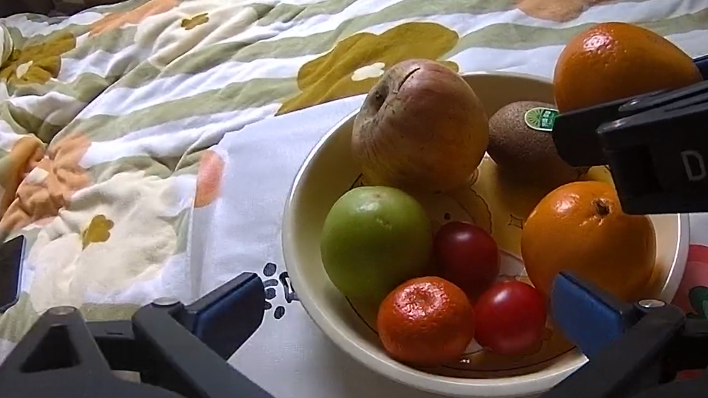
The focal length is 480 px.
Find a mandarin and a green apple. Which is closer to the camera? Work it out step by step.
Mandarin: at (613, 61), depth: about 14.2 cm
Green apple: at (375, 240), depth: about 19.6 cm
Depths: 14.2 < 19.6
Answer: mandarin
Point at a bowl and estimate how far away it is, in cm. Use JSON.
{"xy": [488, 203], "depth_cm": 25.5}
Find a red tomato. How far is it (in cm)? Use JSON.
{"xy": [510, 313], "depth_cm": 18.2}
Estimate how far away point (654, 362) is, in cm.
7.7
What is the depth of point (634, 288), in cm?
17.9
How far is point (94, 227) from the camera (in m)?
0.546
